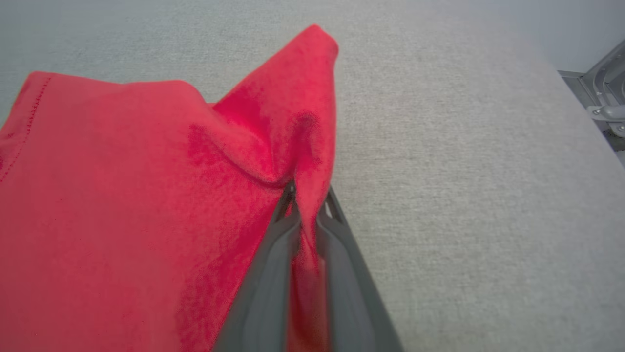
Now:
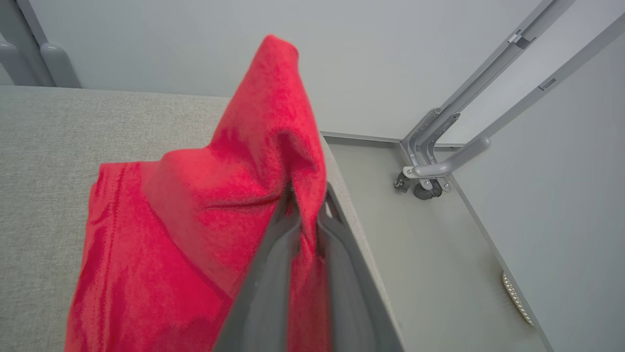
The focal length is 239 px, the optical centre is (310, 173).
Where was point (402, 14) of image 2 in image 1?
out of view
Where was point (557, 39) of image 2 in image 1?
out of view
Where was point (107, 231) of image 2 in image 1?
moved
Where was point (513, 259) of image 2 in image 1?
out of view
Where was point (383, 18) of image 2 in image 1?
out of view
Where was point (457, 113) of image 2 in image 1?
out of view
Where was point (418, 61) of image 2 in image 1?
out of view
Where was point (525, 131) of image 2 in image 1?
out of view
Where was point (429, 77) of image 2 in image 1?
out of view
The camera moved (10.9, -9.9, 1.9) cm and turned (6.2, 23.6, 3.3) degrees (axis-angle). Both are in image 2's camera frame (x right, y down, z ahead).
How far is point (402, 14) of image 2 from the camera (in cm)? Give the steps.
Same point in image 1: out of view, so can't triangulate
Estimated depth ≈ 50.2 cm
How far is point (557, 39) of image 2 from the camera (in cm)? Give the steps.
Same point in image 1: out of view, so can't triangulate
Estimated depth ≈ 58.3 cm
